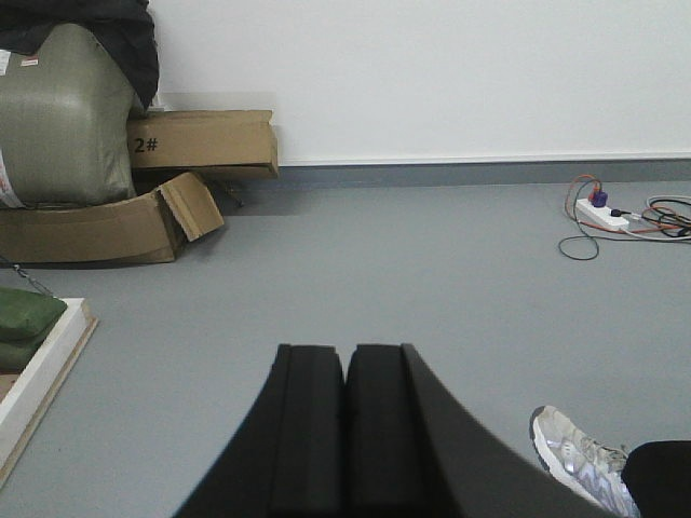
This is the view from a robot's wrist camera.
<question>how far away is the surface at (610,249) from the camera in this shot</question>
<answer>~183.3 cm.</answer>
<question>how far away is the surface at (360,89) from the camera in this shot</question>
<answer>~206.8 cm.</answer>
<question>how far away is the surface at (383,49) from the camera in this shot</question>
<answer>~198.5 cm.</answer>
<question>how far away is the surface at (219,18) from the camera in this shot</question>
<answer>~192.7 cm.</answer>
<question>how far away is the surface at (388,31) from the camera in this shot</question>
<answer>~195.2 cm.</answer>
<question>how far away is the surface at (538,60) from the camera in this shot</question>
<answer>~201.2 cm.</answer>
